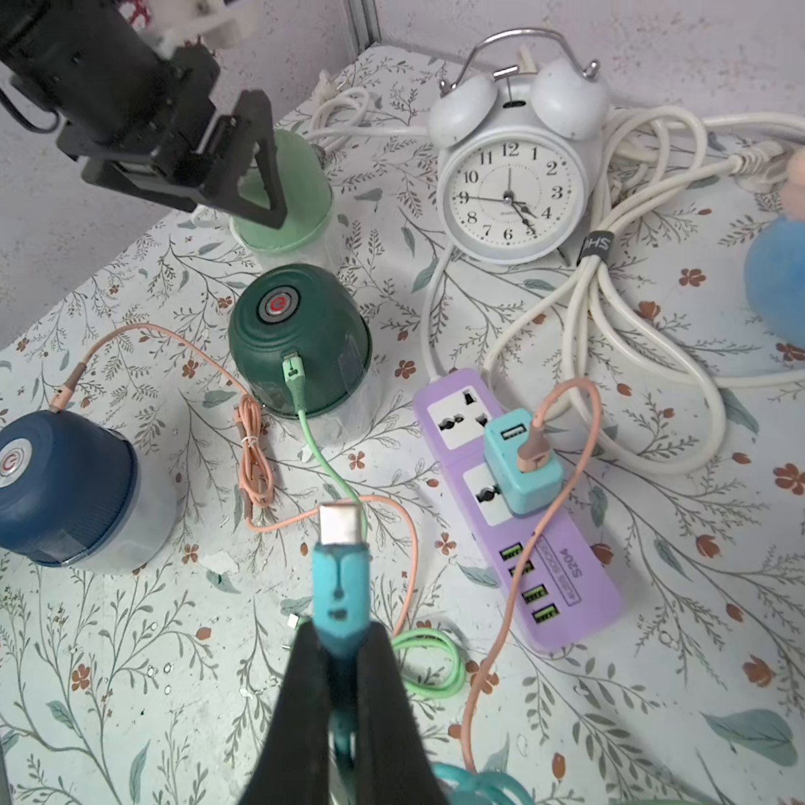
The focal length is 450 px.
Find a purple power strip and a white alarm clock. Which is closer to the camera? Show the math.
Purple power strip: at (569, 605), depth: about 22.8 cm
White alarm clock: at (515, 124), depth: about 28.5 cm
Compare the depths: 22.8 < 28.5
Answer: purple power strip
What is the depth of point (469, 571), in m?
0.277
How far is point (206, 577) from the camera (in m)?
0.325
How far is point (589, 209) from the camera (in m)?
0.349
